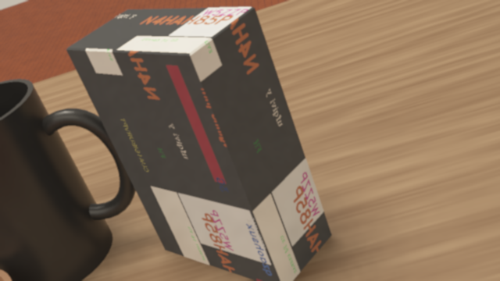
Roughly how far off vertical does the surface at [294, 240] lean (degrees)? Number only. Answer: 0
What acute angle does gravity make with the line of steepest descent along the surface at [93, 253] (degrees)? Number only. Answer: 0
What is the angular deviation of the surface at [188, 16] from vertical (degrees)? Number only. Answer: 90
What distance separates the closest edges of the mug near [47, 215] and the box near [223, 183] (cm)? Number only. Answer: 1.2
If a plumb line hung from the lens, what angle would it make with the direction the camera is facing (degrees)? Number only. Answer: 62
